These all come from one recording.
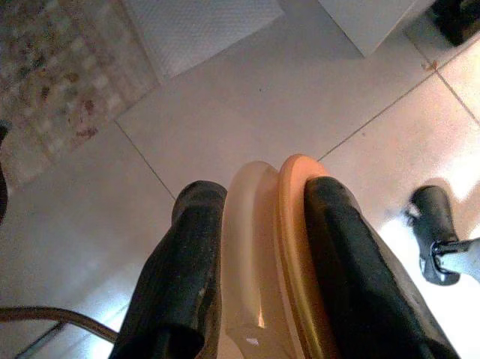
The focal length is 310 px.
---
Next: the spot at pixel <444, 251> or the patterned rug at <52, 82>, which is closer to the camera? The spot at pixel <444, 251>
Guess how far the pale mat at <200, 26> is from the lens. 63.5 centimetres
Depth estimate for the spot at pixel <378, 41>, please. 53.9 centimetres
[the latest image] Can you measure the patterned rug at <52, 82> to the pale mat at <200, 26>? 36.1 centimetres
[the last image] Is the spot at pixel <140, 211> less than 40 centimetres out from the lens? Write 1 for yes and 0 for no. 0
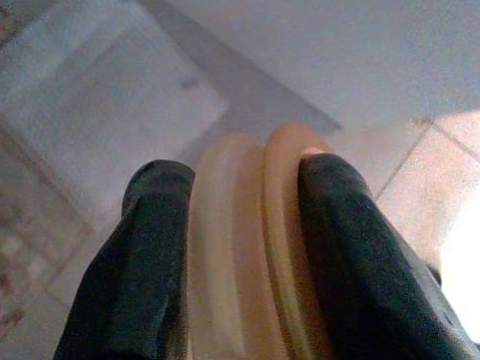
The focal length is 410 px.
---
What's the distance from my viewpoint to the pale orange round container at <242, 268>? 6.7 centimetres
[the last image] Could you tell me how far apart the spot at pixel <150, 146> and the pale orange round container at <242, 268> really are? 59.2 centimetres
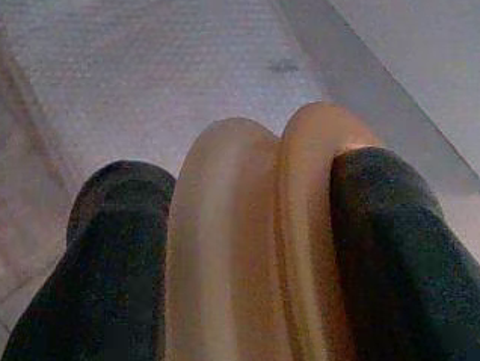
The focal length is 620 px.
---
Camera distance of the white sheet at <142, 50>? 64.4 centimetres
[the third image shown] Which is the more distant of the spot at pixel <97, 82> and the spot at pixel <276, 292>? The spot at pixel <97, 82>
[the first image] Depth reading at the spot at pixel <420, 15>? 58.7 centimetres
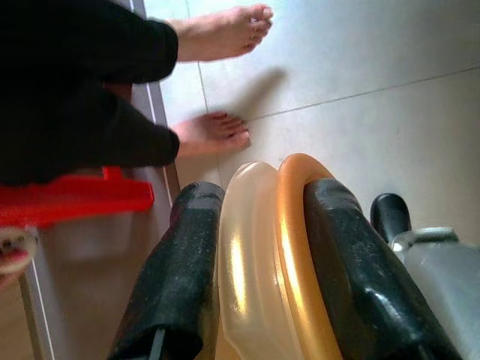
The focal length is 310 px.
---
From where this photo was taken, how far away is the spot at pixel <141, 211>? 69.1 centimetres
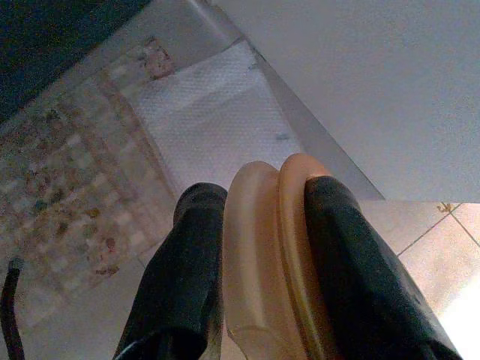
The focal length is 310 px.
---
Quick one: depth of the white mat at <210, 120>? 65.8 centimetres
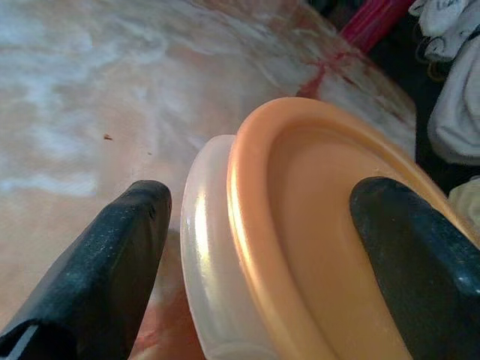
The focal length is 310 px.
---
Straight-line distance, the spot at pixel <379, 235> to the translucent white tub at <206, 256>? 5.1 centimetres
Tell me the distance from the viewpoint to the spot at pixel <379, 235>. 8.8 centimetres
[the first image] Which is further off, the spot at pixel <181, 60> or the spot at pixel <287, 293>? The spot at pixel <181, 60>
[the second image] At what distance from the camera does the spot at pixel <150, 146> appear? 63.7 centimetres
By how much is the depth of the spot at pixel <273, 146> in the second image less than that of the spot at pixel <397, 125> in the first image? 50.8 centimetres
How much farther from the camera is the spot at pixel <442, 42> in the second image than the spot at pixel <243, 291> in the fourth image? 21.3 centimetres
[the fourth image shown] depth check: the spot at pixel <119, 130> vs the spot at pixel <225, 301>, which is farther The spot at pixel <119, 130>
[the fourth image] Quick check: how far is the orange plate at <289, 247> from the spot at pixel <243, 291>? 1.4 centimetres
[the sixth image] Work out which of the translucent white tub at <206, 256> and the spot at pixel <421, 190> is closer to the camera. The translucent white tub at <206, 256>
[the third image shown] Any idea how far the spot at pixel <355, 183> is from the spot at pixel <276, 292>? 1.9 centimetres
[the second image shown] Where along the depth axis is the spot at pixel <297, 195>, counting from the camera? 8.2 centimetres
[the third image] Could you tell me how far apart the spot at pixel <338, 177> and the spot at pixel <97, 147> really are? 58.3 centimetres
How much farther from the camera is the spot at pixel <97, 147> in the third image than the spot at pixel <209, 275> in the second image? 57.8 centimetres
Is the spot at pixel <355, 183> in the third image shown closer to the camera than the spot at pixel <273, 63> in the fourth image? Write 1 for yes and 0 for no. 1
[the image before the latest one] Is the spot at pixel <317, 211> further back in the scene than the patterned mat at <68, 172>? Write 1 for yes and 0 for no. 0
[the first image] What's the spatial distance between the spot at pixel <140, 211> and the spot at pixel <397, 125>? 56.4 centimetres
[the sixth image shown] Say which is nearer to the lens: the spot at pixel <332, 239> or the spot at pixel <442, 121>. The spot at pixel <332, 239>
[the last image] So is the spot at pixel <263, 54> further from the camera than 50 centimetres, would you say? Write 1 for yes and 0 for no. 0
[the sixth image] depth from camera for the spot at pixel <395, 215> 7.9 centimetres
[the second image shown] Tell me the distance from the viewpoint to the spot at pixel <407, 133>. 66.8 centimetres
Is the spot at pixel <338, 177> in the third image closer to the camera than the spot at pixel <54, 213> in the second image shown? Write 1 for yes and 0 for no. 1
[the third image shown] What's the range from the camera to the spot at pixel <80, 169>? 64.3 centimetres
